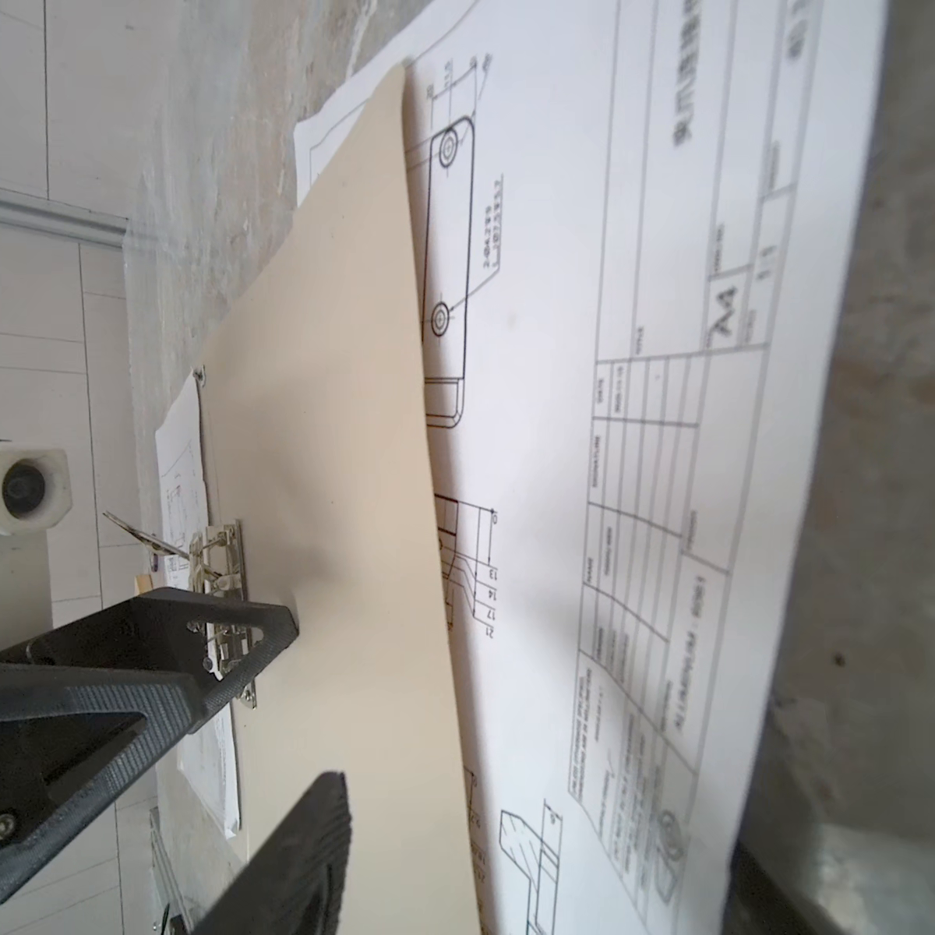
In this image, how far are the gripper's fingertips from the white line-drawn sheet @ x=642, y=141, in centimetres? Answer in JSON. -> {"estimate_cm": 11.3}
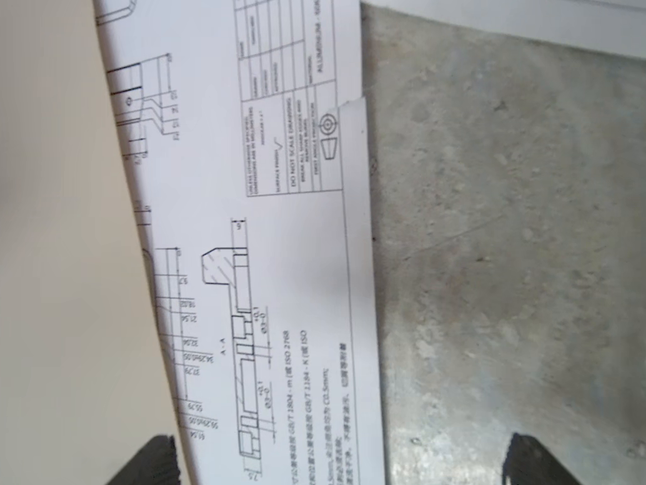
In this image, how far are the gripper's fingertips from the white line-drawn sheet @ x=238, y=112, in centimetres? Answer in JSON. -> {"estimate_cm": 10.8}
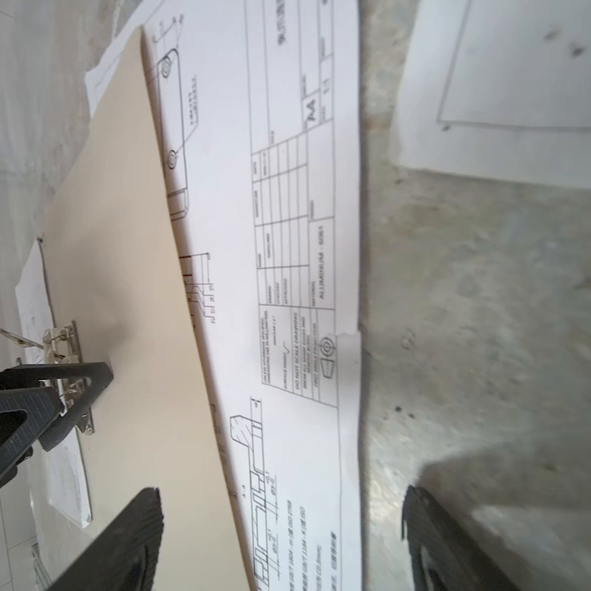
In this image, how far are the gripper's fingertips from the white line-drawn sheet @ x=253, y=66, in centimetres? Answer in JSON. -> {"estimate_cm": 14.0}
